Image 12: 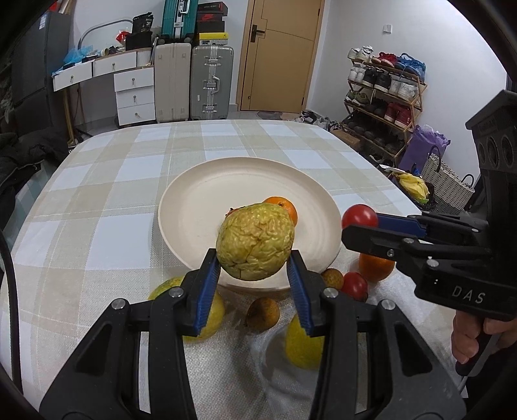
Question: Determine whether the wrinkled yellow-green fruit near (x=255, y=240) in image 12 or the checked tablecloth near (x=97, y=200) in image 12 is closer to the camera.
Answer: the wrinkled yellow-green fruit

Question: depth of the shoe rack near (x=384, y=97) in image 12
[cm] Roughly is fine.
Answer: 138 cm

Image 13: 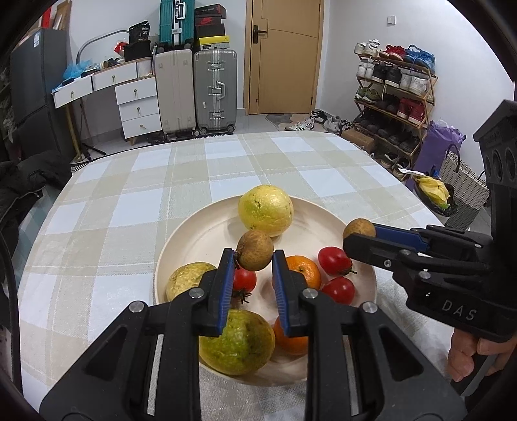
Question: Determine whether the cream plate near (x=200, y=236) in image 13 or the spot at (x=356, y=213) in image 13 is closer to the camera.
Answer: the cream plate near (x=200, y=236) in image 13

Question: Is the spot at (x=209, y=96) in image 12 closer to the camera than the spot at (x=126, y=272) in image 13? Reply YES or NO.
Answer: NO

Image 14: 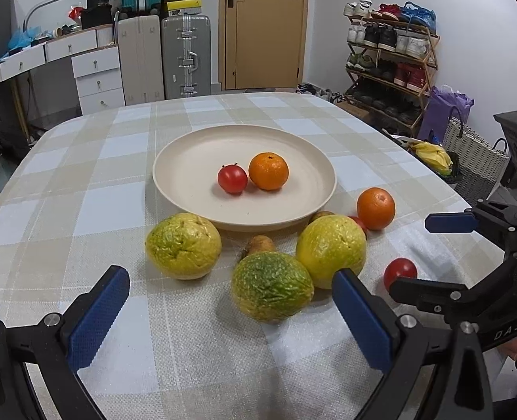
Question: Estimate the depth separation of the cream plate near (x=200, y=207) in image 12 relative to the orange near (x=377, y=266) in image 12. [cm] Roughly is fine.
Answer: 8 cm

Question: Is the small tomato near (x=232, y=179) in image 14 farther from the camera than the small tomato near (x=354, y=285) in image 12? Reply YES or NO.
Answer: YES

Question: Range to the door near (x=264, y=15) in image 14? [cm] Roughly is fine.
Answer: 233 cm

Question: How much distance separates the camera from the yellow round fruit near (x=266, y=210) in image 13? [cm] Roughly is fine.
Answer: 22 cm

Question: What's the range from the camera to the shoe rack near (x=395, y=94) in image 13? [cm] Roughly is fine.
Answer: 127 cm

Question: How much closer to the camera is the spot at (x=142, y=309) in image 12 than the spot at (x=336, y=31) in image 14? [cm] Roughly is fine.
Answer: 214 cm

